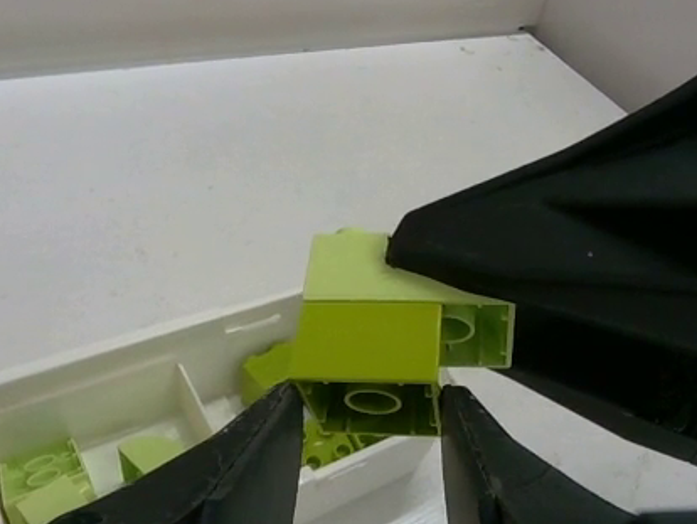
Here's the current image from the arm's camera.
1. How far does the hand need to go straight ahead to be even with the yellow-green lego near (27,474) (centimetres)? Digits only.
4.5
2. how much to nudge the hand left or right for the yellow-green lego near (27,474)
Report lengths in centimetres. Digits only. Count right as positive.
-15.4
